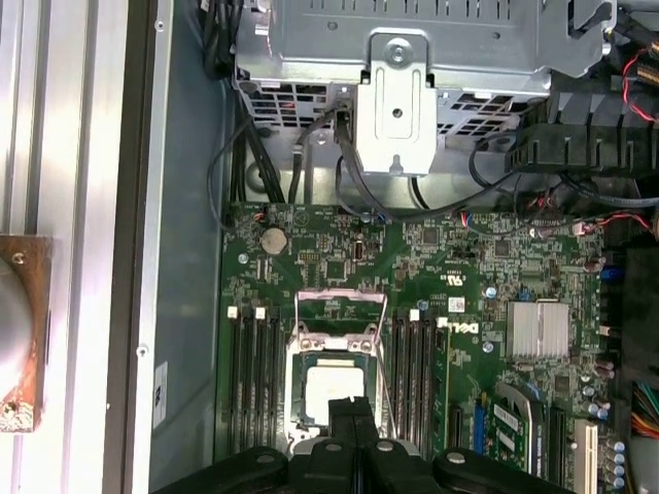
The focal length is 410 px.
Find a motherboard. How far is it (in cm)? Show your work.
Position in the image: (465, 329)
Opposite edges: (218, 338), (598, 356)
Span in the image = sqrt((598 - 218)^2 + (356 - 338)^2) = 380 px
Real span: about 30.1 cm
Depth = focal length * real span / span in the image = 410 * 30.1 / 380 = 32.5 cm
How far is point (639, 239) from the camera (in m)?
0.293
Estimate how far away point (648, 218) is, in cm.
28.6
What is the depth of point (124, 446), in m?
0.166
